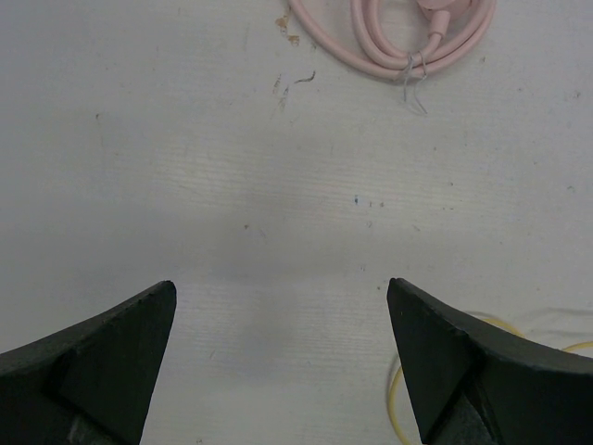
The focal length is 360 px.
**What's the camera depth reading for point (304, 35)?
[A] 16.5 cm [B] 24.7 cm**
B

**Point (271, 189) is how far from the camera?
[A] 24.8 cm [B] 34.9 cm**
A

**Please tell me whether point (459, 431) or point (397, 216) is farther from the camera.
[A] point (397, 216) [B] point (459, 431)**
A

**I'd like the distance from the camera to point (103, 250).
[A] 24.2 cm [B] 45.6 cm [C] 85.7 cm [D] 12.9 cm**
A

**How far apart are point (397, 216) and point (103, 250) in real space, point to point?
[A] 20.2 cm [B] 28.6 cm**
A

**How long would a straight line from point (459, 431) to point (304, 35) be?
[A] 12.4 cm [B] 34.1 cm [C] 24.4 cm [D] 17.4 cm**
C

